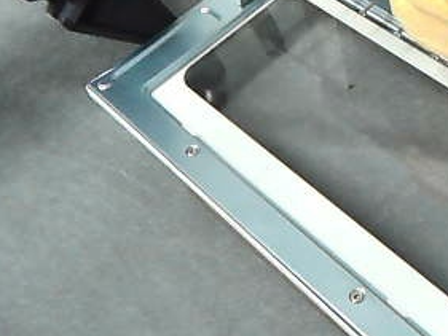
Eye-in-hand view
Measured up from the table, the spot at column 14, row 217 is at 0cm.
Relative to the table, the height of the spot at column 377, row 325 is 3cm.
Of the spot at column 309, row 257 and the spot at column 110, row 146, the spot at column 309, row 257 is higher.
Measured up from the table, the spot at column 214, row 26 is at 3cm.
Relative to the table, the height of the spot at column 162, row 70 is 4cm.
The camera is 33cm above the table.
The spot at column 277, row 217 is 3cm above the table.
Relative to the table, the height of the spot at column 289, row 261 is 3cm.
